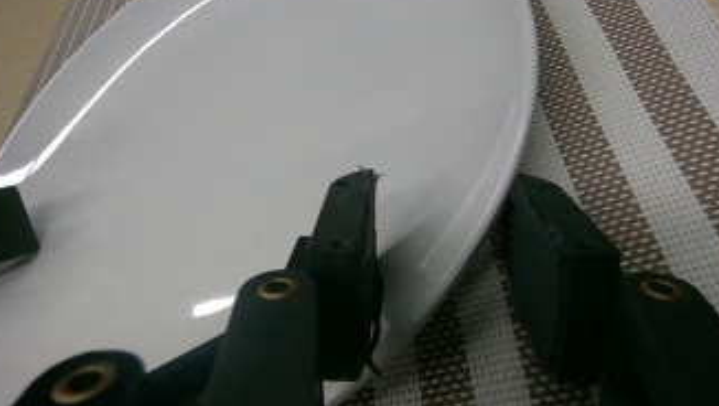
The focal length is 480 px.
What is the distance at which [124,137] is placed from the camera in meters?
0.191

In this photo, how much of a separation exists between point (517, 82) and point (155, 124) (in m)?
0.145

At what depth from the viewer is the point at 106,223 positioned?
0.170m

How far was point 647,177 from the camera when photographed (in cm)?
10.4

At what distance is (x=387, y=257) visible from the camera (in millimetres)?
95

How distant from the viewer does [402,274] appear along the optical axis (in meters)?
0.089

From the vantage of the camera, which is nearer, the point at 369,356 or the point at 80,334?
the point at 369,356

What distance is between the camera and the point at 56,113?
203 millimetres

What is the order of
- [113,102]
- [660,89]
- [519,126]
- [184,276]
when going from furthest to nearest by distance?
[113,102]
[184,276]
[660,89]
[519,126]

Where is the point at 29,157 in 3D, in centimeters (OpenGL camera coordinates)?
(-13.0, 1.8, -19.8)

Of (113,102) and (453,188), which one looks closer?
(453,188)

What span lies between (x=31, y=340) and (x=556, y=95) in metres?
0.156

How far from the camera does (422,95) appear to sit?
4.83 inches

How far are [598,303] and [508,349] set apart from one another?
3.8 centimetres

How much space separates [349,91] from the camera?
145 millimetres

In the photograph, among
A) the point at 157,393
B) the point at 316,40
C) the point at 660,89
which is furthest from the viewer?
the point at 316,40

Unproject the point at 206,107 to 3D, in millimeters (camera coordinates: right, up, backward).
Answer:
(-56, 35, -179)

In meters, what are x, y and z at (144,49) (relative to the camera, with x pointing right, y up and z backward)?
(-0.092, 0.066, -0.209)

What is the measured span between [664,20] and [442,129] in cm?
7.2

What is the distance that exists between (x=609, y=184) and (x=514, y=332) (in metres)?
0.041

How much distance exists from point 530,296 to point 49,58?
0.317 m

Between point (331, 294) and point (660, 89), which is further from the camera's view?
point (660, 89)

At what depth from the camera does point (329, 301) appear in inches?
2.85
